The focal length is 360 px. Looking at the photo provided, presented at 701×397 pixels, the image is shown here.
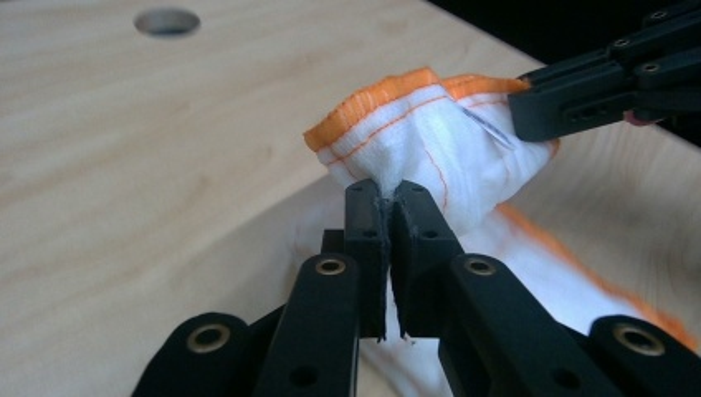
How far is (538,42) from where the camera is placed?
0.386 m

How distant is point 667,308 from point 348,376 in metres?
0.221

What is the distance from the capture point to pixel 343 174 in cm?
11.1

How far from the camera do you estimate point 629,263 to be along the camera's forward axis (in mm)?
203

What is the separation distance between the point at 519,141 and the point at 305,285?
123mm

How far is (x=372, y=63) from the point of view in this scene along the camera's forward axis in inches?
11.75

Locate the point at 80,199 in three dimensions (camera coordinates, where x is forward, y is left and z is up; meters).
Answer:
(0.180, 0.137, 0.000)

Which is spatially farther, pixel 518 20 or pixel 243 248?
pixel 518 20

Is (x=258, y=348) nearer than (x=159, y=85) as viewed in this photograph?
Yes

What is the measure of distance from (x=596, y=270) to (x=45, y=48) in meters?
0.385

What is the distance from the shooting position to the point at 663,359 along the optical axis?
0.051 m

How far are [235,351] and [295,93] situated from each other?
0.747 feet

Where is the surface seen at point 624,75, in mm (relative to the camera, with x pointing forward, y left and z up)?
(133, -102, 46)

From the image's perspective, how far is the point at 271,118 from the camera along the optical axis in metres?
0.239

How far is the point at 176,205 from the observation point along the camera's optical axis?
0.609ft

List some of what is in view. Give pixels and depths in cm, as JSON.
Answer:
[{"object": "white cloth", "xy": [430, 153], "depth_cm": 11.2}]

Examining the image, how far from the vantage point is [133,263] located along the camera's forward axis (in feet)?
0.536

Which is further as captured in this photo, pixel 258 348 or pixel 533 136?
pixel 533 136
